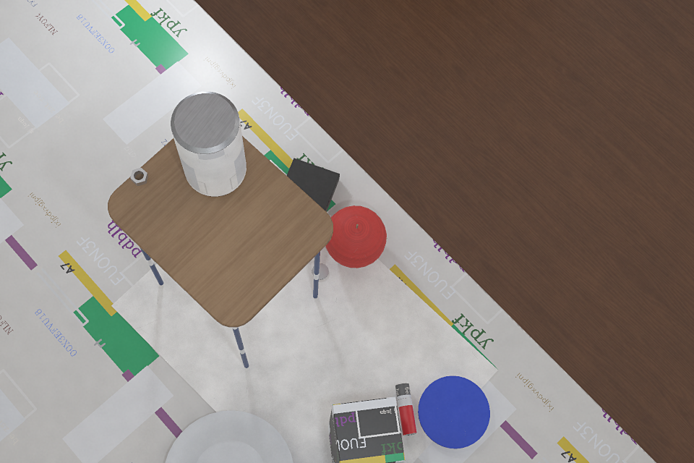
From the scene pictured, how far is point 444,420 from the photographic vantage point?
1244 mm

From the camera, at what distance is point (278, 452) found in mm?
1213

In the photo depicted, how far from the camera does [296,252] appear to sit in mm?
1006

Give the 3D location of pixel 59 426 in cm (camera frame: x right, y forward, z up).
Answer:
(-36.8, 122.6, -24.9)

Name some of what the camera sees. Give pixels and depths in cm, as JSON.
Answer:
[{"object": "coaster", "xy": [454, 411], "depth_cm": 124.8}, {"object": "can", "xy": [210, 142], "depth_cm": 90.9}]

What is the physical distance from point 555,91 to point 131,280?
1.300 metres

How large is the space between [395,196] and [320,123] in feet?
0.805

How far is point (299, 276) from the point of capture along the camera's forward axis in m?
1.303

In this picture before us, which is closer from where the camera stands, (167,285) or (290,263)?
(290,263)

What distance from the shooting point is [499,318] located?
4.254ft

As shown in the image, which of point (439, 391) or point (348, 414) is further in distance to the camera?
point (439, 391)

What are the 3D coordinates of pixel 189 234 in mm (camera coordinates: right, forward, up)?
(-165, 1007, -3)

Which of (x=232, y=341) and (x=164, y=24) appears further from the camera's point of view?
(x=164, y=24)

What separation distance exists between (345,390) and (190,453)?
8.44 inches

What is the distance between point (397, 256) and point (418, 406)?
208 millimetres

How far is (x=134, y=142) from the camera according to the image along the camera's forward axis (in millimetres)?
1356

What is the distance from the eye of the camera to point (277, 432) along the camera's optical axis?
1218mm

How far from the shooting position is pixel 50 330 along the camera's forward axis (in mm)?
1265
